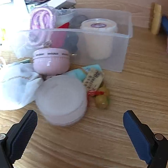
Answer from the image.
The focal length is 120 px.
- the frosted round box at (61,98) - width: 2.4 in.
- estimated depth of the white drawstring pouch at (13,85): 6.1 in.
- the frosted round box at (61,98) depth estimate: 5.6 in.
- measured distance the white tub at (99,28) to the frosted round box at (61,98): 5.2 in.
